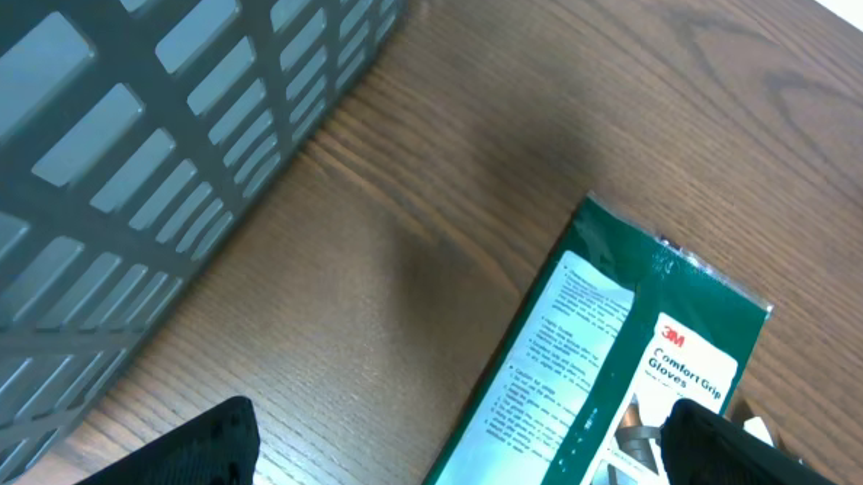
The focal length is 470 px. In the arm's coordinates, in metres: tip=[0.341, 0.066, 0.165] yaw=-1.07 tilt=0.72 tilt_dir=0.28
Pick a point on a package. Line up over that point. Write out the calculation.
Package: pixel (634, 330)
Spot straight below the gripper: (394, 394)
Offset right in the image ≈ 0.139 m
Offset up in the image ≈ 0.038 m
Image right, in the arm's axes = (cos(yaw), sin(yaw)) = (cos(-1.07), sin(-1.07)) = (0.480, -0.877)
Image up, in the arm's axes = (-sin(yaw), cos(yaw)) = (0.877, 0.480)
Move = offset right × image right + offset up × image up = 0.139 × (0.480, -0.877) + 0.038 × (0.877, 0.480) = (0.100, -0.104) m
Target = tip + move = (0.341, 0.066) + (0.100, -0.104) = (0.441, -0.038) m
Length of the move = √(0.100² + (-0.104)²) = 0.144 m
Lined up before moving (within 0.02 m)? 0.144 ≥ 0.02, so no
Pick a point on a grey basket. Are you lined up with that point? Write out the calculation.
Grey basket: pixel (166, 92)
Spot straight below the gripper: (394, 394)
Offset right in the image ≈ -0.072 m
Offset up in the image ≈ 0.079 m
Image right, in the arm's axes = (cos(yaw), sin(yaw)) = (cos(-1.07), sin(-1.07)) = (0.480, -0.877)
Image up, in the arm's axes = (-sin(yaw), cos(yaw)) = (0.877, 0.480)
Move = offset right × image right + offset up × image up = -0.072 × (0.480, -0.877) + 0.079 × (0.877, 0.480) = (0.035, 0.101) m
Target = tip + move = (0.341, 0.066) + (0.035, 0.101) = (0.376, 0.167) m
Length of the move = √(0.035² + 0.101²) = 0.107 m
Lined up (within 0.02 m)? 0.107 ≥ 0.02, so no
